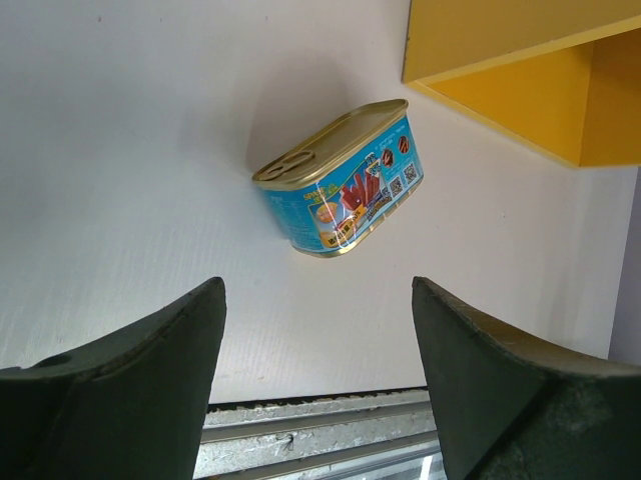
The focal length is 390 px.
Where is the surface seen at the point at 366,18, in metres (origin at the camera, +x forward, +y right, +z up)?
(0.270, 0.030, 0.155)

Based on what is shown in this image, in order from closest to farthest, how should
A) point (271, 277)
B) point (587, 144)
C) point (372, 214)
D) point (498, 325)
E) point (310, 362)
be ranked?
point (498, 325) < point (372, 214) < point (271, 277) < point (310, 362) < point (587, 144)

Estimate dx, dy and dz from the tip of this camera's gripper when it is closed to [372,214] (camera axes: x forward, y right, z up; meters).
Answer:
(0.068, 0.029, 0.033)

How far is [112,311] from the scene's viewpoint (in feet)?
0.613

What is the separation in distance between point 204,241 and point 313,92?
11.7 centimetres

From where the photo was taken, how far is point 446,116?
0.335 meters

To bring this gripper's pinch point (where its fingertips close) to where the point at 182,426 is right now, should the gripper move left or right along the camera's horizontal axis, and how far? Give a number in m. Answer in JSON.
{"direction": "left", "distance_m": 0.035}

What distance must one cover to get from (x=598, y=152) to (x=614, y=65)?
10.8 centimetres

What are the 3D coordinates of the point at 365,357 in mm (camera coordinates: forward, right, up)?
(299, 32, -90)

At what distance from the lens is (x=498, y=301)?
42.1 centimetres

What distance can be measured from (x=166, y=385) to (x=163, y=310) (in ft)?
0.079

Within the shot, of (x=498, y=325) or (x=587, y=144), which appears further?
(x=587, y=144)

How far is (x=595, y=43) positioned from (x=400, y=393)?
50.4 centimetres

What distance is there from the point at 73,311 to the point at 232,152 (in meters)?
0.112

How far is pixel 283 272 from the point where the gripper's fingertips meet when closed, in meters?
0.100

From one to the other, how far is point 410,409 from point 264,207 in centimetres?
22.7

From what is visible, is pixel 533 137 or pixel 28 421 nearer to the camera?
pixel 28 421

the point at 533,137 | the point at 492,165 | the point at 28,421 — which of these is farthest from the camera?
the point at 533,137

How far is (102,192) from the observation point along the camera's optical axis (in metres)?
0.180

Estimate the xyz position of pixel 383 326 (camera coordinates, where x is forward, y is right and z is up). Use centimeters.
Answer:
(30.8, 4.7, -6.8)

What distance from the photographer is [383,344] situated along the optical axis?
1.021 feet

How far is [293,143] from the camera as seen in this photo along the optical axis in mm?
242

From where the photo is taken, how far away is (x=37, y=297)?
16.8 cm

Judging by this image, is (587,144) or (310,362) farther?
(587,144)

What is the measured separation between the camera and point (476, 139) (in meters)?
0.367

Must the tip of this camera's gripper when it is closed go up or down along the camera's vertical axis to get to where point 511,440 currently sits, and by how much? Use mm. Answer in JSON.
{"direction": "down", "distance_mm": 19}

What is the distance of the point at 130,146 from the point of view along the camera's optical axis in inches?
7.30
